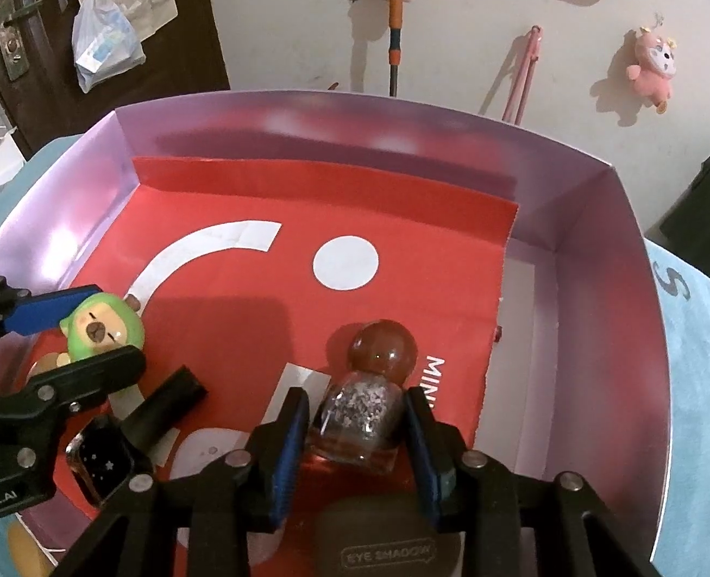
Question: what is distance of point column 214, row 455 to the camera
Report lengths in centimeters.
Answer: 9.5 cm

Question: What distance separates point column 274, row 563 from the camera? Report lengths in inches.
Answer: 3.6 in

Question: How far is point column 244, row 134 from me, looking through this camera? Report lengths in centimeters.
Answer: 17.1 cm

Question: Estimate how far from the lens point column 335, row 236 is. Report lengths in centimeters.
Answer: 17.3 cm

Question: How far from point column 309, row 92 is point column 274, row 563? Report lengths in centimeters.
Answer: 20.5 cm

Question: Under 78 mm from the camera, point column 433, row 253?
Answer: no

